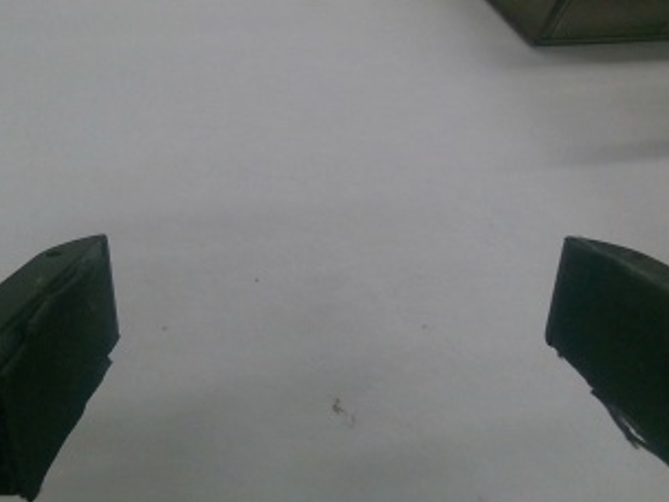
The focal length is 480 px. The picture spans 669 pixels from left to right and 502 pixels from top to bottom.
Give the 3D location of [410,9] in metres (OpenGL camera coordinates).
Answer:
(0.044, 0.142, -0.286)

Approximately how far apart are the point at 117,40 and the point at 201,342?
0.167m

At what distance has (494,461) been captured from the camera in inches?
5.14

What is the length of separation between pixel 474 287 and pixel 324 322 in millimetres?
54

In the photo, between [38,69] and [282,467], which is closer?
[282,467]

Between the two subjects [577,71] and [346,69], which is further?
[577,71]

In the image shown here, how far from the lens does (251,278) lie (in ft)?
0.494

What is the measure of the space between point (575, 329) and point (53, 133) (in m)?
0.183

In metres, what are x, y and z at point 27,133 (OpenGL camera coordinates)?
(-0.118, 0.045, -0.171)

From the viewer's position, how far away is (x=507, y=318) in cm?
16.0

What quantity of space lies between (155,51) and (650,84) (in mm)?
259

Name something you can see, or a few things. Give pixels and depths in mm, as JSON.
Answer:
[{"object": "box", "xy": [608, 12], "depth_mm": 274}]

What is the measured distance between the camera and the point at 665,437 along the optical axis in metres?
0.072

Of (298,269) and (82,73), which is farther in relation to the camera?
(82,73)

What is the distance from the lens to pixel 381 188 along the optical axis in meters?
0.187

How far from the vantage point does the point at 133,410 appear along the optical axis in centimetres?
11.9

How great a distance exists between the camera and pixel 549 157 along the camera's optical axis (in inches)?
8.60

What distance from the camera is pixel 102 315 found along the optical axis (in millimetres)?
81
